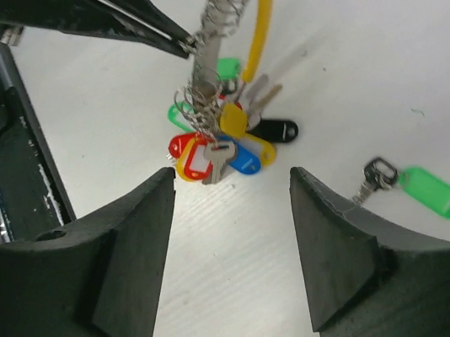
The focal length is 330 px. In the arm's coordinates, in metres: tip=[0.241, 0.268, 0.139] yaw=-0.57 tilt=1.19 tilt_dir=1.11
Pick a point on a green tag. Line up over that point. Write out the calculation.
Green tag: at (425, 187)
Going straight down, the gripper lands at: (277, 199)
Error right in the image ≈ 0.108 m
Error up in the image ≈ 0.004 m
Image right, in the arm's axes = (cos(yaw), sin(yaw)) = (cos(-0.57), sin(-0.57)) = (0.842, -0.540)
Image up, in the arm's axes = (-sin(yaw), cos(yaw)) = (0.540, 0.842)
Move = error right · image right + error up · image up = 0.108 · (0.842, -0.540) + 0.004 · (0.540, 0.842) = (0.093, -0.055) m
Target = tip + move = (0.241, 0.268) + (0.093, -0.055) = (0.334, 0.213) m
Distance to move = √(0.093² + (-0.055)²) = 0.108 m
Lined up before the move (within 0.02 m)? 0.108 ≥ 0.02, so no
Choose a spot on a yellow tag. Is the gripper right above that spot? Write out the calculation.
Yellow tag: at (233, 120)
Going straight down, the gripper lands at: (277, 199)
Error right in the image ≈ -0.024 m
Error up in the image ≈ 0.056 m
Image right, in the arm's axes = (cos(yaw), sin(yaw)) = (cos(-0.57), sin(-0.57)) = (0.842, -0.540)
Image up, in the arm's axes = (-sin(yaw), cos(yaw)) = (0.540, 0.842)
Move = error right · image right + error up · image up = -0.024 · (0.842, -0.540) + 0.056 · (0.540, 0.842) = (0.010, 0.060) m
Target = tip + move = (0.241, 0.268) + (0.010, 0.060) = (0.251, 0.328) m
Distance to move = √(0.010² + 0.060²) = 0.061 m
Lined up (within 0.02 m)? 0.061 ≥ 0.02, so no
